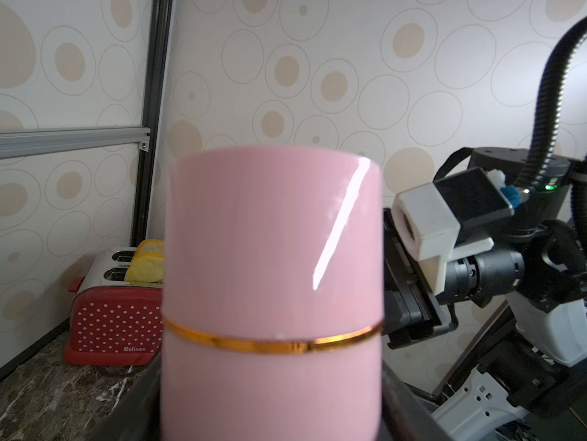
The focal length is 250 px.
Point (x=74, y=286) or point (x=210, y=44): which one is nearer the camera?
Answer: point (x=74, y=286)
Camera distance of point (x=420, y=175)? [centimetres] A rough figure will do. Just the number.
Answer: 62
how far away is point (x=210, y=44) from the red polka-dot toaster at (x=114, y=326)
[centimetres] A rough figure will do. Just the number.
Answer: 63
Between point (x=74, y=286) and point (x=249, y=341), what's the distance? [centimetres] A rough figure will do. Just the number.
Answer: 65
What is the distance between point (x=420, y=175) and point (x=51, y=20), measured point to point? [centimetres] A rough figure will do. Just the number.
Answer: 75
I'd like to know which is nearer the camera: point (x=249, y=341) or the red polka-dot toaster at (x=114, y=326).
Answer: point (x=249, y=341)
Distance, point (x=34, y=207) to point (x=457, y=46)? [centimetres] A rough figure will do. Just the number.
Answer: 88
